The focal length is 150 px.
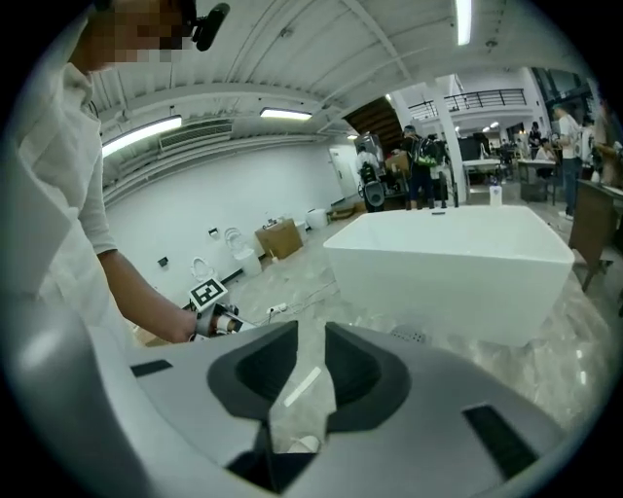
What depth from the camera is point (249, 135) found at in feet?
9.298

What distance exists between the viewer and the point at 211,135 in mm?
1871

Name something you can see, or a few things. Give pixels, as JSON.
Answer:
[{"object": "mat", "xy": [408, 336]}]

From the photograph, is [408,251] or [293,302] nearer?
[408,251]

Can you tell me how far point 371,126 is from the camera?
3361 mm

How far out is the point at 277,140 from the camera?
3.084 meters

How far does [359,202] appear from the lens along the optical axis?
390.9 cm

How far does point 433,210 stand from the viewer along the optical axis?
37.35 inches

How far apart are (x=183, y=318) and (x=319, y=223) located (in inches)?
151.62

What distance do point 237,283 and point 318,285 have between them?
70.80 inches

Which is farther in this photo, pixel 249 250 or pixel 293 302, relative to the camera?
pixel 249 250

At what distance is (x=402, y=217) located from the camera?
1088 millimetres

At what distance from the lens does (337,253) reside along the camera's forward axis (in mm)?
1010

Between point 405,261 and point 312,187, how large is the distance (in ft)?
13.832

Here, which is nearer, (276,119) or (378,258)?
(378,258)

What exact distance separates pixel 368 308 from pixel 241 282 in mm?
2286

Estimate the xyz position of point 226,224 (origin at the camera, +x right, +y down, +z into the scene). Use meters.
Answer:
(-1.832, -0.543, 2.792)

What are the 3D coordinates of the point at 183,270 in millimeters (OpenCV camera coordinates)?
(-2496, 402, 2258)
